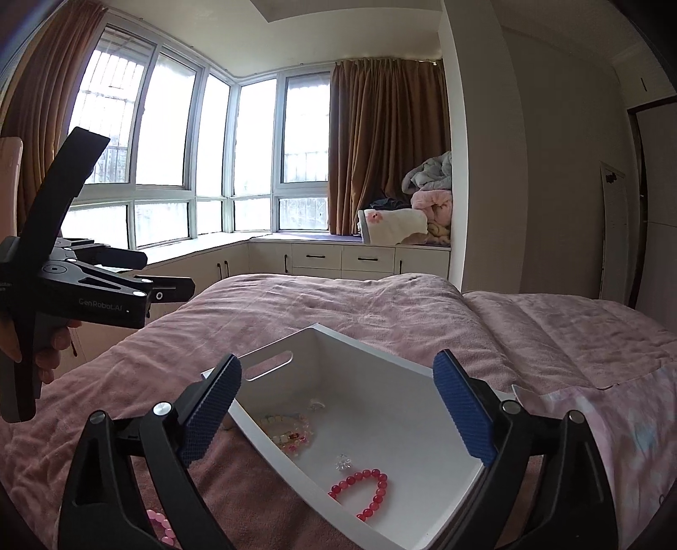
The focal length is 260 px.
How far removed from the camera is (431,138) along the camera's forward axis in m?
1.882

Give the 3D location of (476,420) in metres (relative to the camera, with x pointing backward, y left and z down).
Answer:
(-0.071, -0.048, 0.048)

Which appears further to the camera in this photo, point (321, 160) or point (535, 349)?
point (321, 160)

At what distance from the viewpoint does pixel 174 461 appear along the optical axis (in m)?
0.044

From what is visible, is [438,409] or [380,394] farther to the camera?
[380,394]

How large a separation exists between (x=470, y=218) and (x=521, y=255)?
0.384m

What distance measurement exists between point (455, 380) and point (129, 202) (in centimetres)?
196.5

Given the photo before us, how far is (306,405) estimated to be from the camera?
13.56 inches

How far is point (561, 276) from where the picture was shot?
1.239m

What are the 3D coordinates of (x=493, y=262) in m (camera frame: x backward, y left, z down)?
(-1.247, -0.857, -0.102)

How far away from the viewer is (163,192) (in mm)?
1580

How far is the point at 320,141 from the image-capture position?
216.6cm

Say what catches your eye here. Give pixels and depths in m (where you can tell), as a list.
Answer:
- pink bead bracelet (163, 523)
- red bead bracelet (366, 490)
- white box (321, 338): 0.362 m

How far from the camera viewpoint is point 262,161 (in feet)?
7.620

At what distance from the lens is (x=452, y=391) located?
3.66 inches

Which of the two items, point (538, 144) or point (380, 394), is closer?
point (380, 394)

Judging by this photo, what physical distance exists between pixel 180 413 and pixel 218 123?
2.871 m

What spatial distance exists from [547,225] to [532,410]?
4.968ft
